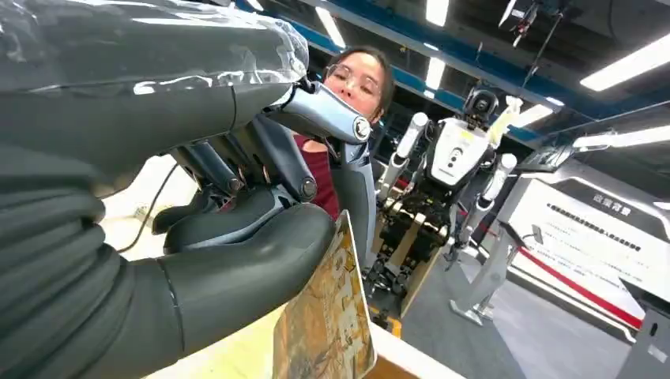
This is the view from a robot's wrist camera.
What depth would a depth sensor at the camera report for the surface at (482, 103) in m? A rough figure will do.
Answer: 2.0
